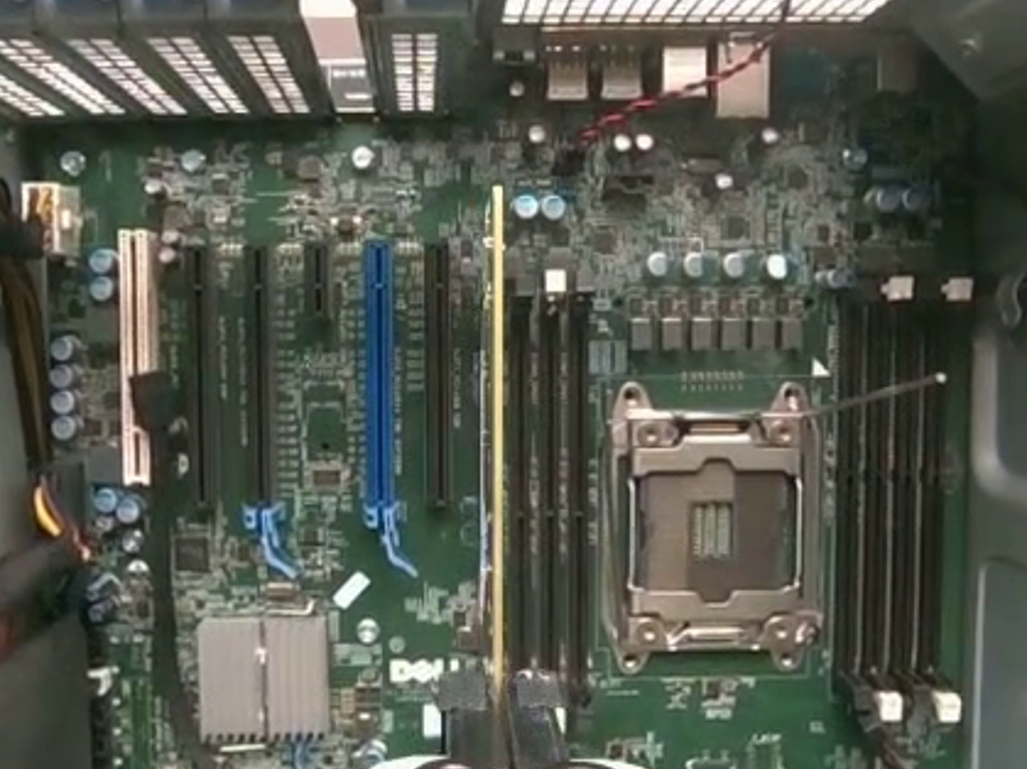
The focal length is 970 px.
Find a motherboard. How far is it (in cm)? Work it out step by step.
Pixel: (721, 466)
Opposite edges: (57, 445), (964, 437)
Span in the image = sqrt((964 - 57)**2 + (445 - 437)**2) = 907 px
Real span ~ 32.3 cm
Depth = focal length * real span / span in the image = 970 * 32.3 / 907 = 34.5 cm
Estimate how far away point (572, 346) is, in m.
0.336
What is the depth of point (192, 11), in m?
0.226
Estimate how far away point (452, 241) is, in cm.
33.8
